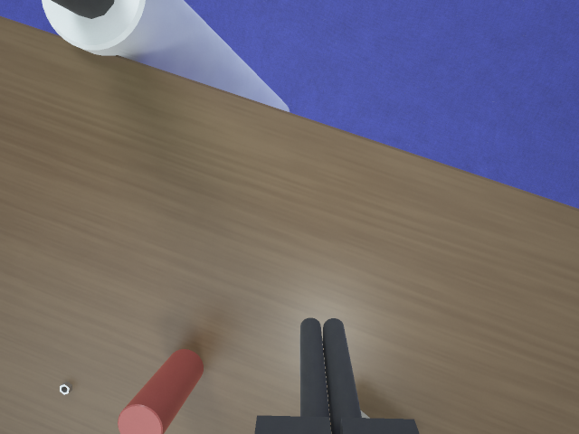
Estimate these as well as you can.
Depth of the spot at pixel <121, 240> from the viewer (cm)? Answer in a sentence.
It's roughly 35.3 cm from the lens.
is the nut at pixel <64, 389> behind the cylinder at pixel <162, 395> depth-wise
yes
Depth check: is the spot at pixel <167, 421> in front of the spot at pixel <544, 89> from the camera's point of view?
yes
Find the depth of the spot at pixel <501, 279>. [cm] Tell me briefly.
Depth: 31.4 cm.
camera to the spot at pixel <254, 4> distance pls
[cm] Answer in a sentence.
It's about 110.4 cm away.
